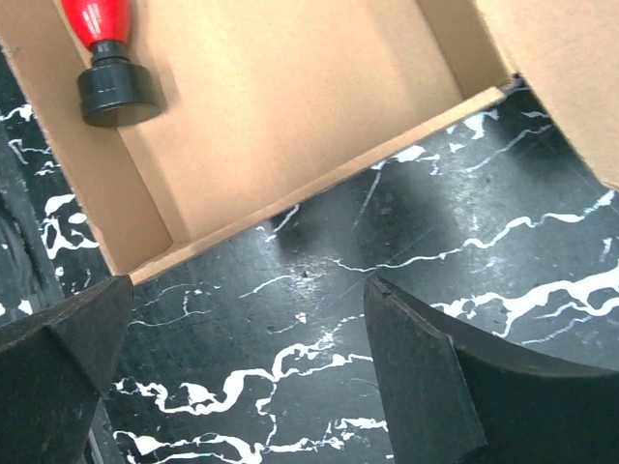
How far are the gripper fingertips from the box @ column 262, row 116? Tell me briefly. About 11.5 cm from the box @ column 262, row 116.
